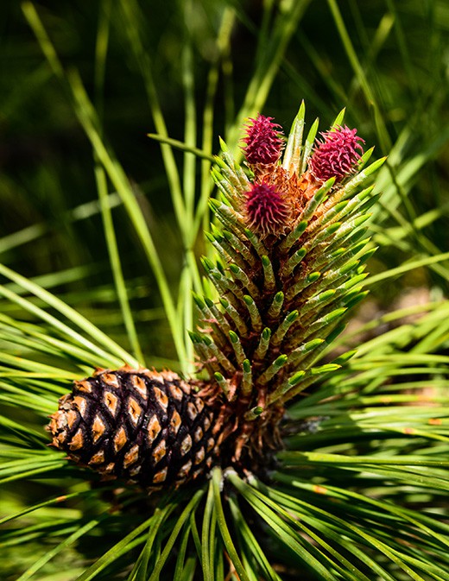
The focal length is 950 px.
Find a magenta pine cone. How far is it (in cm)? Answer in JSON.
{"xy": [336, 154], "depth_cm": 26.4}
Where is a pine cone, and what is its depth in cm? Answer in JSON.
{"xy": [135, 426], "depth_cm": 28.2}
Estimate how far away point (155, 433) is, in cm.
28.5
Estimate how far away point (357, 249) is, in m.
0.270
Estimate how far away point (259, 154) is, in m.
0.266
